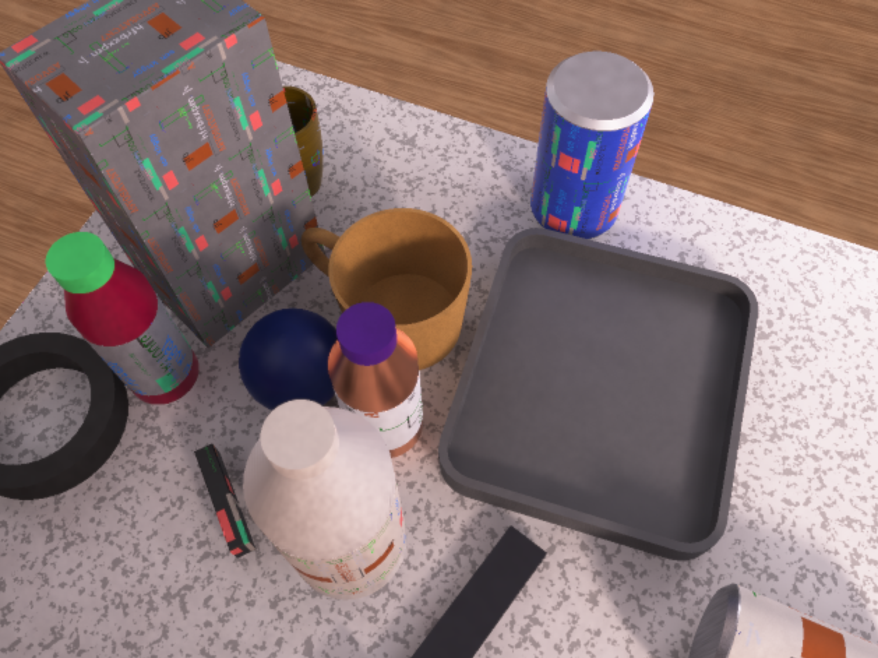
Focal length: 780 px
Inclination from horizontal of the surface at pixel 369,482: 59°
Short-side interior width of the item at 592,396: 16.4 cm
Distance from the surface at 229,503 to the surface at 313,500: 15.3 cm
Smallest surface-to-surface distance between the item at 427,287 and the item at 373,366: 0.6 cm
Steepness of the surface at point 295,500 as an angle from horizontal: 58°
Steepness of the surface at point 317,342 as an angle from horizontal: 37°
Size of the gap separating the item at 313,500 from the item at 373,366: 1.9 cm
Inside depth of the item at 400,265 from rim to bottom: 6.5 cm
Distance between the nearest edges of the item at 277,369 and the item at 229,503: 3.7 cm
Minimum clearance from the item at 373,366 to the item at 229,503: 7.8 cm
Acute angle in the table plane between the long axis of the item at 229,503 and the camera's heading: 24°
